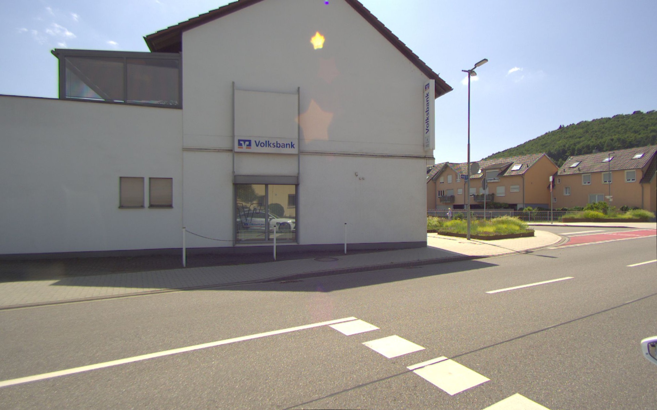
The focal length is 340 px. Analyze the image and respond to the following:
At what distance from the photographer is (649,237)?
52.6 ft

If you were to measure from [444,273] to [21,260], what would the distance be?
11.3 meters

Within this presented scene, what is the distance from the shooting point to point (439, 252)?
1082cm

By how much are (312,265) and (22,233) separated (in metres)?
8.39

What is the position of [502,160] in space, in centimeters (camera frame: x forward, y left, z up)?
(5685, -2898, 757)

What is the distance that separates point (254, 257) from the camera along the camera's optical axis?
10242mm

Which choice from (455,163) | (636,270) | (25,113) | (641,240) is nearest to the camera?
(636,270)

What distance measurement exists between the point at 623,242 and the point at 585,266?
7697 millimetres

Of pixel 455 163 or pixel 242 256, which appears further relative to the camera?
pixel 455 163

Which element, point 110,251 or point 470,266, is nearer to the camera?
point 470,266

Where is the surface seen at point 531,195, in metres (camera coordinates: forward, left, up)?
(53.17, -31.65, 1.77)

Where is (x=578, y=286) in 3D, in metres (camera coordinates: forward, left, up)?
(6.41, -4.71, -1.45)

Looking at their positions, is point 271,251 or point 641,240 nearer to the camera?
point 271,251

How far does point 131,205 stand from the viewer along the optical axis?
10308 millimetres

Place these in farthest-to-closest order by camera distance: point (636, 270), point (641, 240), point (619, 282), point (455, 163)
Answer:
point (455, 163) → point (641, 240) → point (636, 270) → point (619, 282)

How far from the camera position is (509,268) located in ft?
28.7

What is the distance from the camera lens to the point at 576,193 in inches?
1969

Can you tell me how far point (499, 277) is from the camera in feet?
24.7

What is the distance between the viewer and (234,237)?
11.1 m

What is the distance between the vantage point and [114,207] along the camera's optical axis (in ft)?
33.6

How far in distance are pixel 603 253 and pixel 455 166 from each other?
54603mm

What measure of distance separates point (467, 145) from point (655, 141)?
4560 centimetres

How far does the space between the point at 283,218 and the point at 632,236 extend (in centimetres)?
1707
